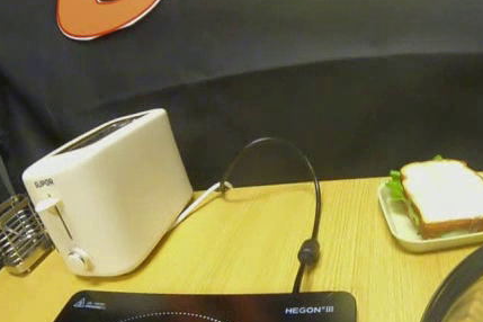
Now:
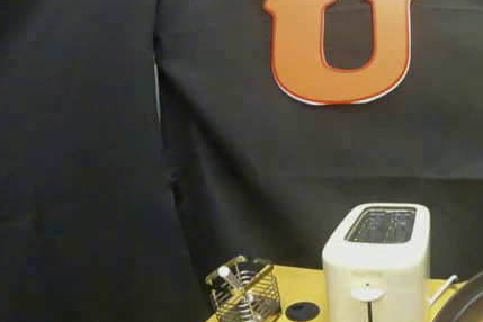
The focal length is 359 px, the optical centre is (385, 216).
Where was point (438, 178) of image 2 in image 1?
[206, 80]
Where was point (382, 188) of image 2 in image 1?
[152, 106]
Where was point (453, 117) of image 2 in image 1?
[213, 17]
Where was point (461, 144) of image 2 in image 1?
[223, 42]
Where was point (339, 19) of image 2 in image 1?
out of view
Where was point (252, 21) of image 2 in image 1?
out of view
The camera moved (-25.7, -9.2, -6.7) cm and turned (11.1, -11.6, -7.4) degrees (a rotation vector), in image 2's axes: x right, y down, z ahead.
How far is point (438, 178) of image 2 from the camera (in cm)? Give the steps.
Match in image 1: (206, 80)
Lens distortion: too large to triangulate
Depth by eye ≈ 64.9 cm
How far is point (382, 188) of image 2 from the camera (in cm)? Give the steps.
Match in image 1: (152, 106)
Lens distortion: too large to triangulate
Depth by eye ≈ 66.4 cm
